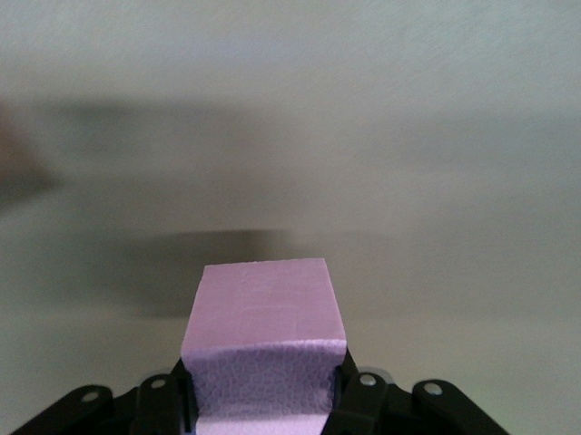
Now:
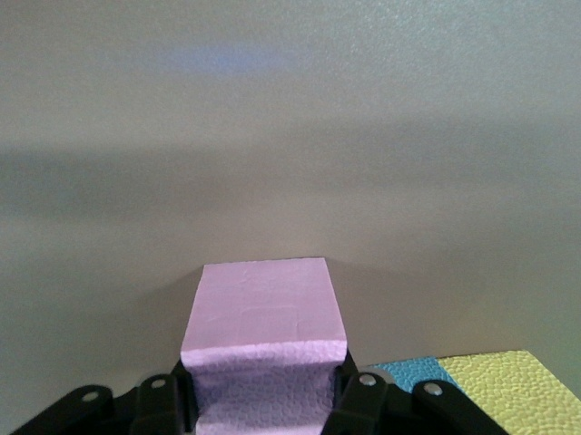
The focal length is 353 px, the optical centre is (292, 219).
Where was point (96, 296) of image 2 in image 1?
[54, 365]
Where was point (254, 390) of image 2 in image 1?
moved
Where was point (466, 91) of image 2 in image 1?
hidden
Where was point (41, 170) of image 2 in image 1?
[23, 299]
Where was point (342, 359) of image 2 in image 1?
on the gripper
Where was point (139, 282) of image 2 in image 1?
[81, 360]
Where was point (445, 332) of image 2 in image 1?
hidden
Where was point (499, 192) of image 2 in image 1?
hidden
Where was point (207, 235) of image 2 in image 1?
[122, 339]
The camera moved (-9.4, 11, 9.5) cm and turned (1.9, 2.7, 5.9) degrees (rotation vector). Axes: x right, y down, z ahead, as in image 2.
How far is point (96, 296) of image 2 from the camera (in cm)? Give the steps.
In image 1: (54, 365)
Lens distortion: small
With the camera's turn undone = (54, 365) rotated by (-1.9, -2.7, -5.9) degrees = (43, 410)
Parallax in y = 410 − 296 = 114 px
Pixels from centre = 410 − 219 = 191 px
Depth = (focal length × move down − pixels from centre × move ahead) / parallax = (353 × 11 − 191 × 9.5) / 114 = (3883 − 1814.5) / 114 = 2068.5 / 114 = 18.1 cm
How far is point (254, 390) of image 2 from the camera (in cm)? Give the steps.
In image 1: it moved, so can't triangulate
Depth by eye ≈ 12.3 cm
